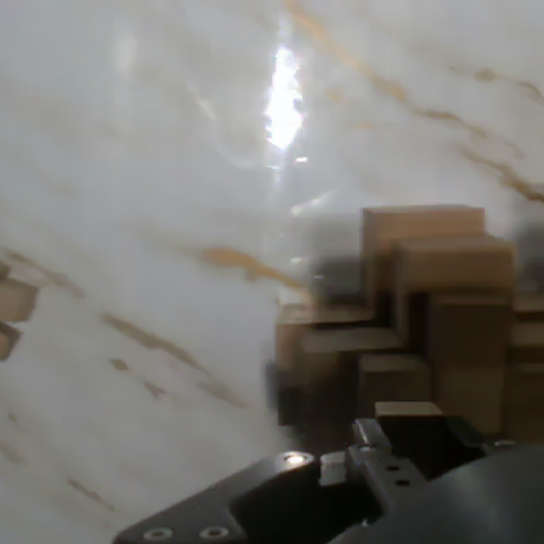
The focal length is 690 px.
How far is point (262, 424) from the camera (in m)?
0.430
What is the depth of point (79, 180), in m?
0.409
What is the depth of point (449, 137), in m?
0.410
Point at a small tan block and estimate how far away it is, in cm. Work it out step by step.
Location: (15, 294)
Edge pixels: (6, 321), (19, 281)
Span in pixels = sqrt((19 - 6)**2 + (321 - 281)**2) = 42 px
Actual span ~ 2.6 cm
Depth = focal length * actual span / span in pixels = 690 * 2.6 / 42 = 42.7 cm
